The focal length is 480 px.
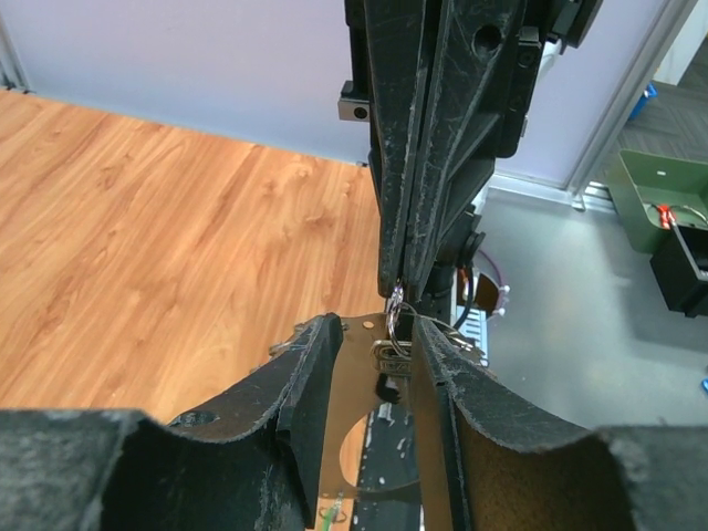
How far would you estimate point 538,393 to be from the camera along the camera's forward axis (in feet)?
1.79

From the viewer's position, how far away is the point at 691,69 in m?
3.72

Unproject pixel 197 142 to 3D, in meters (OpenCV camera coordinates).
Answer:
(-0.256, -0.202, 0.795)

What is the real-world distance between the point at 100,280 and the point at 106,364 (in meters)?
0.12

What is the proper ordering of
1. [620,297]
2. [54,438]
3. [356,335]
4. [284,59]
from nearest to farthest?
[54,438] → [356,335] → [620,297] → [284,59]

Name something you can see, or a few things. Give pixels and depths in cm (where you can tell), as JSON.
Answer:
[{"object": "small silvery key", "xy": [391, 353], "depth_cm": 16.1}, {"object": "wide band", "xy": [357, 383]}]

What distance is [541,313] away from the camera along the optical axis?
0.63 meters

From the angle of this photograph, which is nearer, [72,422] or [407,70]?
[72,422]

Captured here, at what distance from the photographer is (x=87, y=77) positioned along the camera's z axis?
858 millimetres

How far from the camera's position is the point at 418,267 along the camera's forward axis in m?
0.15

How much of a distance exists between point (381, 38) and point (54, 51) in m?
0.91

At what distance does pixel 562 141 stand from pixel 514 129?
2.222 feet

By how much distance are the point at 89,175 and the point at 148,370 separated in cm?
35.3

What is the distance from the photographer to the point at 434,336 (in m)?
0.12

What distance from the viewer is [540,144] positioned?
31.16 inches

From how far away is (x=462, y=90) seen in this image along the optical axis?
140 millimetres

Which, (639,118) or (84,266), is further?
(639,118)

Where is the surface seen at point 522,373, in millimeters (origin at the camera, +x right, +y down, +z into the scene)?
(202, 129, 563)
